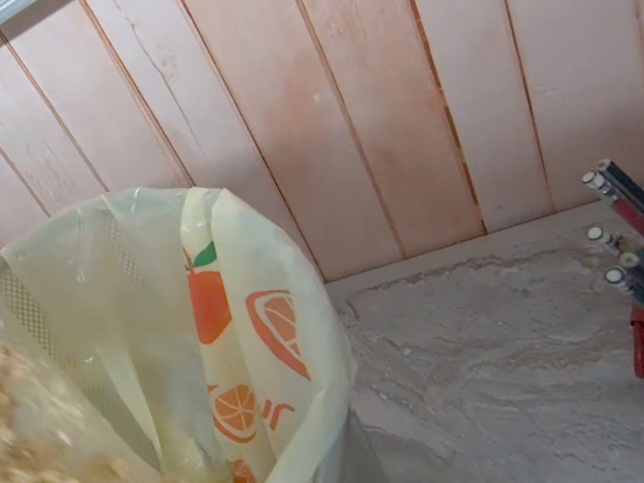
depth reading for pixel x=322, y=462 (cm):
20.4
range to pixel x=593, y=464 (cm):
48.0
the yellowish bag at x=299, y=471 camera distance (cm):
20.3
